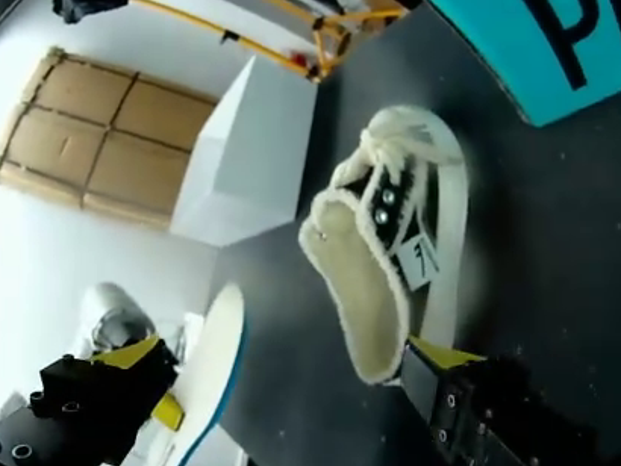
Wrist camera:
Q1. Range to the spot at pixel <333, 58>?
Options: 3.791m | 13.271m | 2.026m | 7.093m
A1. 2.026m

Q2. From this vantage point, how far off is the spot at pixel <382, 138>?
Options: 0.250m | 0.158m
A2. 0.250m

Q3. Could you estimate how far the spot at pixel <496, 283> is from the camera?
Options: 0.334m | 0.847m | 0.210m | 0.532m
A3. 0.210m

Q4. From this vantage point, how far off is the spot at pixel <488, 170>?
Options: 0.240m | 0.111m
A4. 0.240m

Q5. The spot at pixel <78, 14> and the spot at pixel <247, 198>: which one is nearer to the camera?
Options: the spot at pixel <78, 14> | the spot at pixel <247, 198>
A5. the spot at pixel <247, 198>

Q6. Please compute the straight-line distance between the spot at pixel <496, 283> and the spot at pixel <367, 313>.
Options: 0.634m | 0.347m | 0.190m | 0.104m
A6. 0.104m

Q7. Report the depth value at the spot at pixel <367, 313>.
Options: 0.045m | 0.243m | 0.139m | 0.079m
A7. 0.243m

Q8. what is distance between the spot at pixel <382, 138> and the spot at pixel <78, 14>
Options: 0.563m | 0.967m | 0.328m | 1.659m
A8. 1.659m

